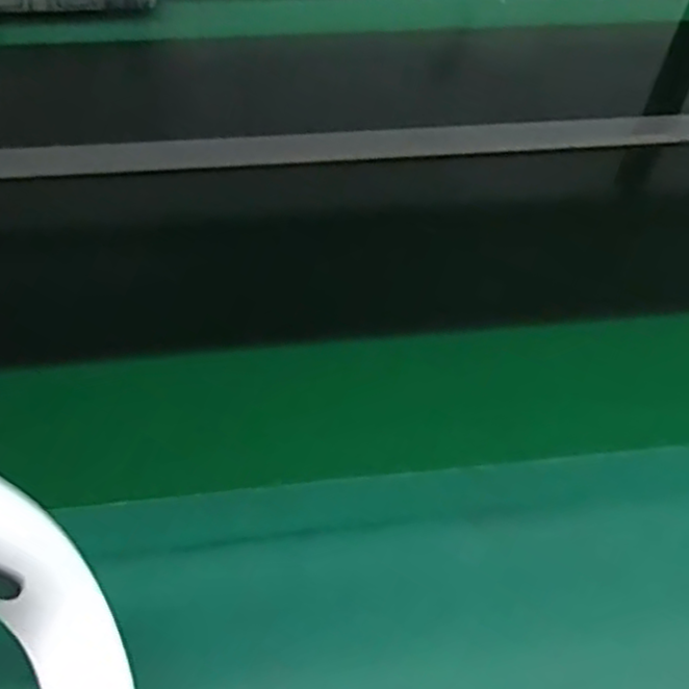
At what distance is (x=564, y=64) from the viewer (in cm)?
148.8

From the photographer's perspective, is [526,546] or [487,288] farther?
[487,288]

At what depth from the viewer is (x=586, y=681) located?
1.453 feet

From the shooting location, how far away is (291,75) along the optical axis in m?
1.39

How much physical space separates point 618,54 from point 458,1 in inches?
12.41

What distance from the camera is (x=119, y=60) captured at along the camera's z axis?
1.12m

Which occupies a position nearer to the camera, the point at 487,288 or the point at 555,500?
the point at 555,500

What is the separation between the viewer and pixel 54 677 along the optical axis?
0.31 meters

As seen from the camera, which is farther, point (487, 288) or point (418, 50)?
point (418, 50)

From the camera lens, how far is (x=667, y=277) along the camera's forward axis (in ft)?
5.26

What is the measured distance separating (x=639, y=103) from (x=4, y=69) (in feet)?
3.75

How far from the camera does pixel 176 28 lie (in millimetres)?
1219

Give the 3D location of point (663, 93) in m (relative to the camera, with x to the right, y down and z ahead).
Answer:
(0.584, -0.469, 1.472)

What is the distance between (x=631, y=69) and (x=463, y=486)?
1.20m

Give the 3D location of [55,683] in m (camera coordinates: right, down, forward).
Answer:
(-0.123, 0.144, 0.310)

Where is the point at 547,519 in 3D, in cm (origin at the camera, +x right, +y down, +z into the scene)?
(12.9, 11.3, 51.3)

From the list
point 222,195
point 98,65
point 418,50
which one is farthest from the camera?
point 418,50

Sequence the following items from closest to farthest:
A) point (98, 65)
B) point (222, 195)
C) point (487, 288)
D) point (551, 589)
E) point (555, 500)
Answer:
point (551, 589) < point (555, 500) < point (222, 195) < point (98, 65) < point (487, 288)

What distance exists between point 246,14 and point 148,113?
0.835 ft

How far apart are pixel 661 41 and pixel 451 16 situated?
0.37 meters

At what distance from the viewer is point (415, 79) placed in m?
1.51

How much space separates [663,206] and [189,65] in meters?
0.95

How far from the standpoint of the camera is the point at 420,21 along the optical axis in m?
1.42
